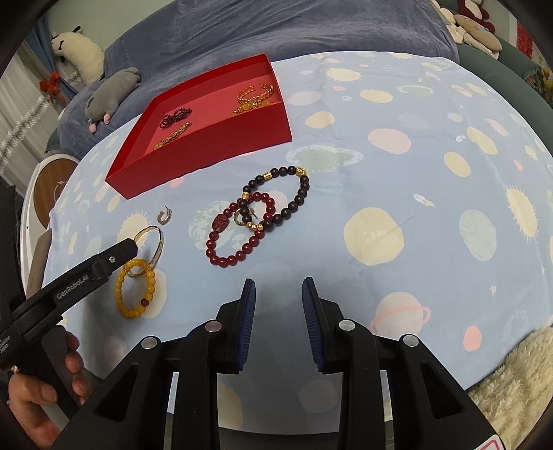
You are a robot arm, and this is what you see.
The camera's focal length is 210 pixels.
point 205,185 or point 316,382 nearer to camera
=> point 316,382
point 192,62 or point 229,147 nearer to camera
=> point 229,147
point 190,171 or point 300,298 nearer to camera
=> point 300,298
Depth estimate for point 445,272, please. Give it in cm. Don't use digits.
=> twelve centimetres
